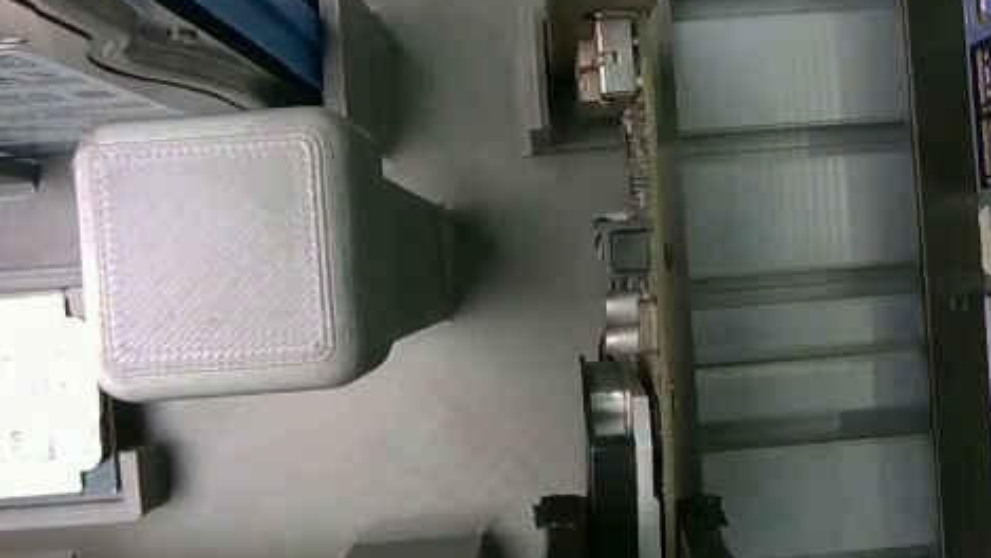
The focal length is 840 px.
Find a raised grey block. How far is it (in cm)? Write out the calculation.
Pixel: (220, 250)
Edge pixels: (256, 113), (279, 391)
Span in pixels = sqrt((279 - 256)^2 + (391 - 113)^2) = 279 px
Physical span: about 2.9 cm
Depth = focal length * physical span / span in pixels = 840 * 2.9 / 279 = 8.7 cm
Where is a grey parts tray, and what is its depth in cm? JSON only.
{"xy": [442, 451], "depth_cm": 22.6}
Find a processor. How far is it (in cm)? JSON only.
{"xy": [9, 387], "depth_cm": 20.5}
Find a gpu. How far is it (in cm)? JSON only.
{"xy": [647, 303], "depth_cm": 15.7}
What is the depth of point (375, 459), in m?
0.23
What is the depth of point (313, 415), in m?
0.23
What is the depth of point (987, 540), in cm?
21.4
